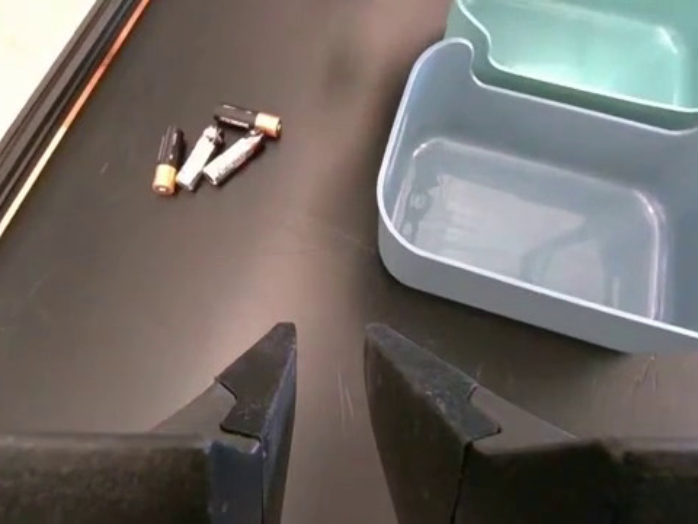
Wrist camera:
| the silvery-white battery located at (211, 139) ahead of fingertips along the tool axis (centimetres) | 24.5 |
| the teal bin located at (640, 60) height off gripper centerline, wrist view (centimetres) | up: 8.3 |
| measured depth of the teal bin located at (640, 60) (centimetres) | 36.7 |
| the silvery-white battery located at (211, 139) left-right offset from the gripper axis (centimetres) | left: 6.5 |
| the teal bin located at (640, 60) lateral displacement from the gripper axis (centimetres) | right: 26.7 |
